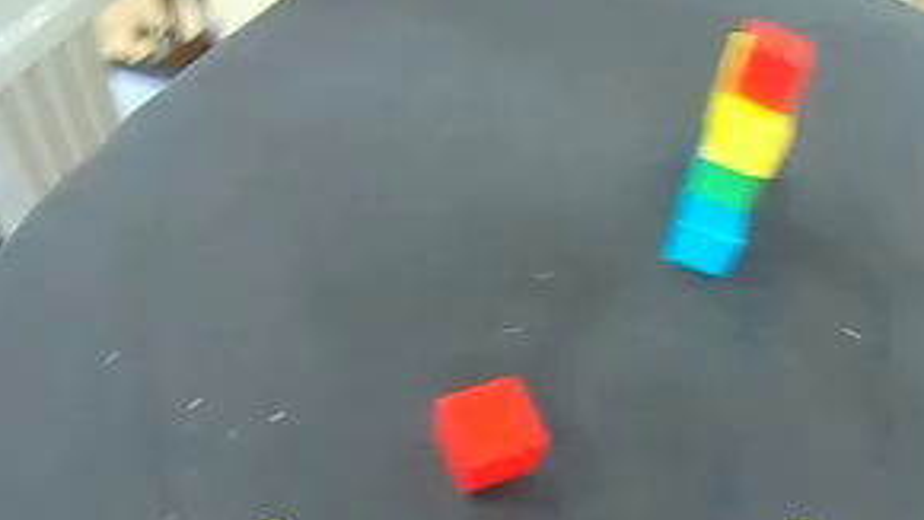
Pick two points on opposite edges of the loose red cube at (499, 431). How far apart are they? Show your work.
Actual size ≈ 3.9 cm
Endpoints: (442, 451), (542, 418)
Apparent size = √((542 − 442)² + (451 − 418)²) = 105 px
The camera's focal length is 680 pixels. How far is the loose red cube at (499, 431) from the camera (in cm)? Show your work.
Distance = focal length × actual size / apparent size = 680 × 3.9 / 105 = 25.3 cm
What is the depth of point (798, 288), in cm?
36.0
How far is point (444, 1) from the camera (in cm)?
47.8
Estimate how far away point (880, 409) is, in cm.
31.9
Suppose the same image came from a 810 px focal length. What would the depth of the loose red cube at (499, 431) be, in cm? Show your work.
Distance = focal length × actual size / apparent size = 810 × 3.9 / 105 = 30.1 cm
